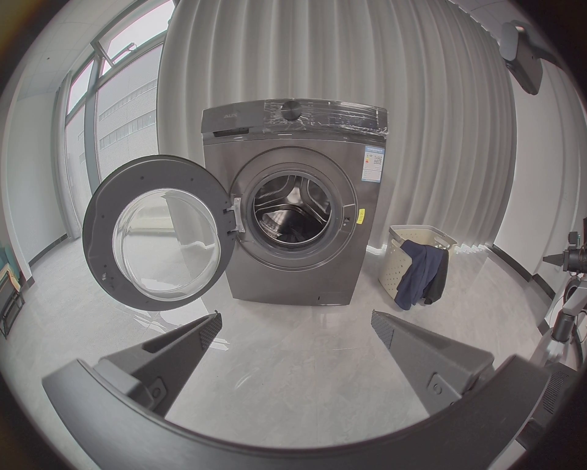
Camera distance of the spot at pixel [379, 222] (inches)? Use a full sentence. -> The spot at pixel [379, 222] is at a depth of 44.4 inches.
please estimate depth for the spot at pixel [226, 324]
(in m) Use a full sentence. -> The distance between the lens and the spot at pixel [226, 324] is 0.640 meters.
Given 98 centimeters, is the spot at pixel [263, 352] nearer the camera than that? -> yes
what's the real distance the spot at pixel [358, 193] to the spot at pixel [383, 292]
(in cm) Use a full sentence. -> A straight line from the spot at pixel [358, 193] to the spot at pixel [383, 292] would be 65.2 centimeters long.
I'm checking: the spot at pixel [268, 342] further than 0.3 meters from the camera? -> yes
